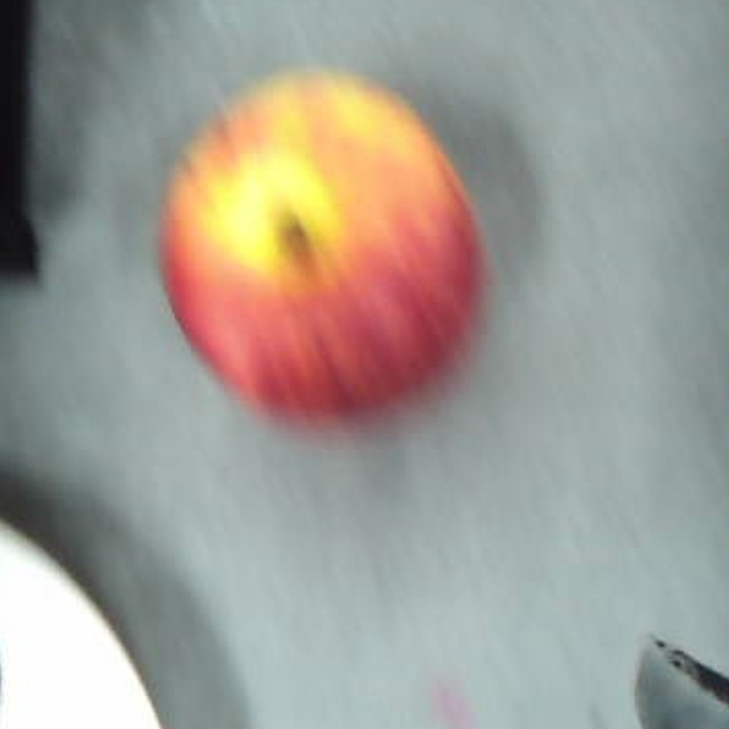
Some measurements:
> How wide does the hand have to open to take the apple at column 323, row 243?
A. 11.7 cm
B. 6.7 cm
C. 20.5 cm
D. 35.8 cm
B
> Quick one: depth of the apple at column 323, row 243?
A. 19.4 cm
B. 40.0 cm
A
